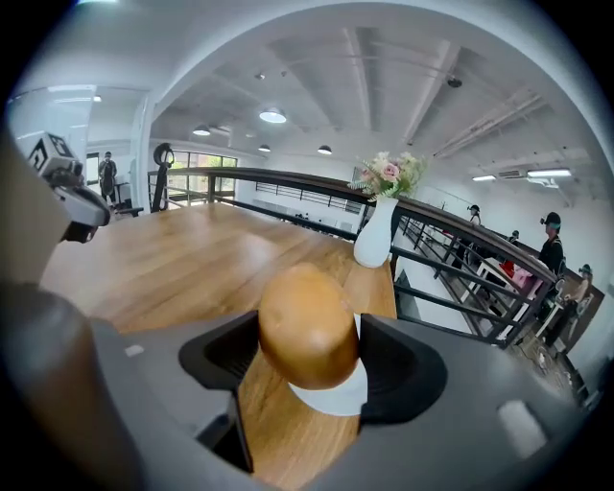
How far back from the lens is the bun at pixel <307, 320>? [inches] The bun at pixel <307, 320> sits about 2.8 inches away.
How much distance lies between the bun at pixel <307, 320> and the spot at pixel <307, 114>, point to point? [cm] Somewhere around 624.4 centimetres.
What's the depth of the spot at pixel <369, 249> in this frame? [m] Maybe 0.385 metres.
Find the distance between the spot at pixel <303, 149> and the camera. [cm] Approximately 561.5 centimetres.
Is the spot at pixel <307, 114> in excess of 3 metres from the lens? yes
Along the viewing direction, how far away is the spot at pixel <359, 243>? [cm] It's 41.0 centimetres away.
